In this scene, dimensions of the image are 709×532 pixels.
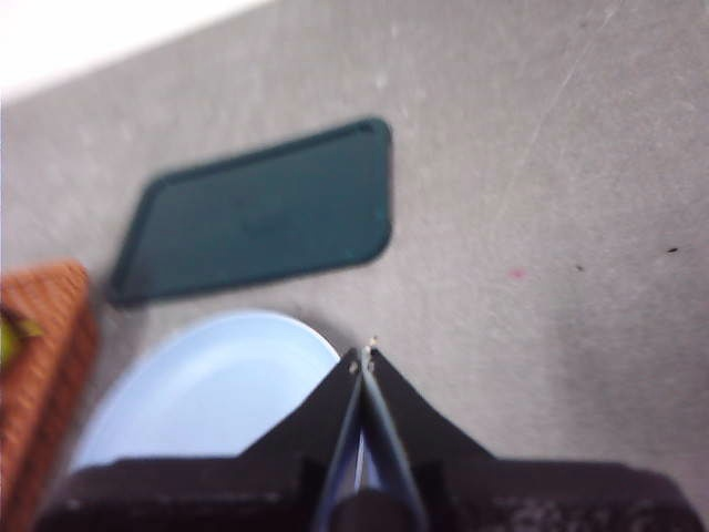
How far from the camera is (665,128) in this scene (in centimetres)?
35.0

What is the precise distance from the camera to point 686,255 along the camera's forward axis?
0.973ft

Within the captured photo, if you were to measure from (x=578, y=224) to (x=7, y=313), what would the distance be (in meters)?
0.462

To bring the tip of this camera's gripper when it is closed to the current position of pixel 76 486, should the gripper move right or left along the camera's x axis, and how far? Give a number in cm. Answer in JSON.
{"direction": "left", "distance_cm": 3.2}

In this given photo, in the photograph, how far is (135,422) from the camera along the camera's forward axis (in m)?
0.355

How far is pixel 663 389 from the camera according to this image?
263mm

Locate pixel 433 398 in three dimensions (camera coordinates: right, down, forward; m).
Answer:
(0.042, 0.081, 0.302)

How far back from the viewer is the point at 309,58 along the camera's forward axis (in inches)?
22.12

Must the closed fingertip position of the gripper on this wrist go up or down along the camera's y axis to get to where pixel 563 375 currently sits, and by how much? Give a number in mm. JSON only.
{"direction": "down", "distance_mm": 33}

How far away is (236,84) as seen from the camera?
1.911ft

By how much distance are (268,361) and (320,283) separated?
7.0cm

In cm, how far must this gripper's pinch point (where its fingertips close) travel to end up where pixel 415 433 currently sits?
3.8

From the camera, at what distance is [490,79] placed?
17.34 inches

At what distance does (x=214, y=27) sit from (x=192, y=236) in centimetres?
39.0

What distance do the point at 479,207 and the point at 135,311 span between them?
0.299 m

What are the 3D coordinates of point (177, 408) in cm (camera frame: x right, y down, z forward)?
(-13.3, 10.4, 36.0)

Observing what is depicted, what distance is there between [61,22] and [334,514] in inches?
34.29

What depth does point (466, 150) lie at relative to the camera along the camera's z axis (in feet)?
1.323

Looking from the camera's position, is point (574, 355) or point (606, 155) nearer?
point (574, 355)

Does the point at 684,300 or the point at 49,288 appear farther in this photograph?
the point at 49,288

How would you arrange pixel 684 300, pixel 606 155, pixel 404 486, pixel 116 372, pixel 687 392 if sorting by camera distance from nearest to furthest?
1. pixel 404 486
2. pixel 687 392
3. pixel 684 300
4. pixel 606 155
5. pixel 116 372

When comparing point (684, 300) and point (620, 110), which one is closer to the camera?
point (684, 300)

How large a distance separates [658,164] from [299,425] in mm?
337

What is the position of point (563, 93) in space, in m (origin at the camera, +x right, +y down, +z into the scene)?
(0.160, -0.137, 0.401)

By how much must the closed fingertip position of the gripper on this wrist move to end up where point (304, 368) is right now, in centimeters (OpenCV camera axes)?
(-4.1, 4.1, 21.7)

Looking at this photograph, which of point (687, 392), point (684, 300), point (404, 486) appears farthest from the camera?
point (684, 300)

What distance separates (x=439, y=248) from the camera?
36.1 centimetres
